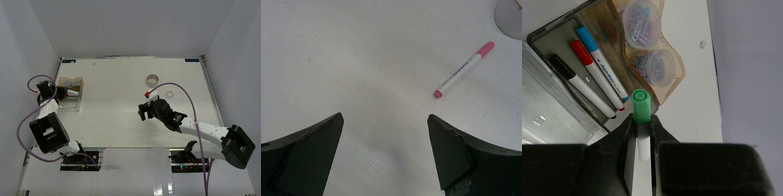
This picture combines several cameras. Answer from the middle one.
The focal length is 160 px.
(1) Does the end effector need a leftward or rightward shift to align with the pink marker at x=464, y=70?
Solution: Right.
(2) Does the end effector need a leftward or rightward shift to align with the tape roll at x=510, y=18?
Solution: Right.
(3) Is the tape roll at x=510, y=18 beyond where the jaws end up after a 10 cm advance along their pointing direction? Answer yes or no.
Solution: Yes.
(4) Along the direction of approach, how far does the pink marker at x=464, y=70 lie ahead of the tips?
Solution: About 10.7 cm.
